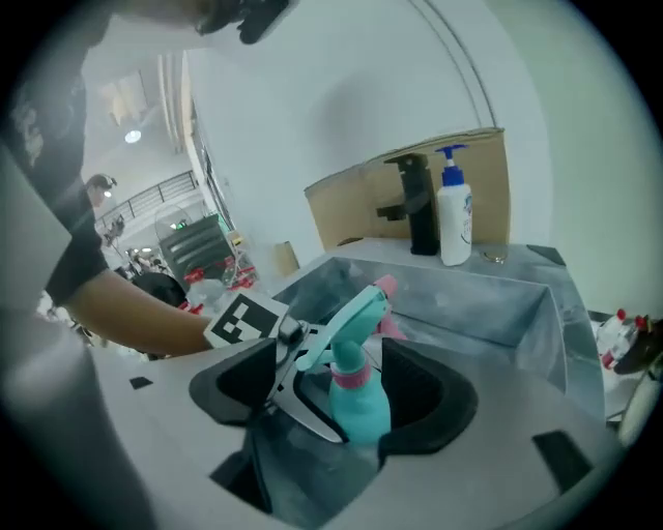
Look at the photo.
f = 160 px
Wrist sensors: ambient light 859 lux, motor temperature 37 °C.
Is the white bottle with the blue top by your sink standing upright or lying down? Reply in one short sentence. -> It is standing upright.
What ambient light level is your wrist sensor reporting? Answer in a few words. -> 859 lux
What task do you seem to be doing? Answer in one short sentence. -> You seem to be handling a spray bottle with the gripper near a sink.
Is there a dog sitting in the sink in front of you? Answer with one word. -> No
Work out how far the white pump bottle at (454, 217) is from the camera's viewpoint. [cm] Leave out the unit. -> 17.3
